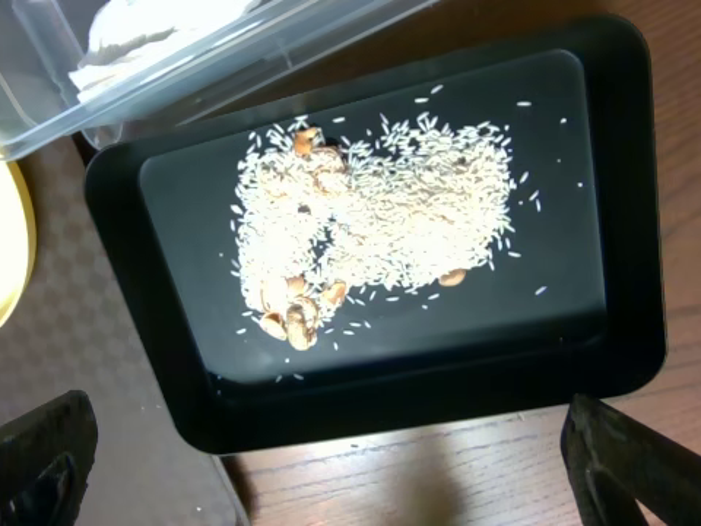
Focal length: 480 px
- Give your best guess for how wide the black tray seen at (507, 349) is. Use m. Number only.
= 0.191
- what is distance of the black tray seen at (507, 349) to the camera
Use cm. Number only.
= 28.7
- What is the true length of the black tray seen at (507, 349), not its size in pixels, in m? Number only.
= 0.275
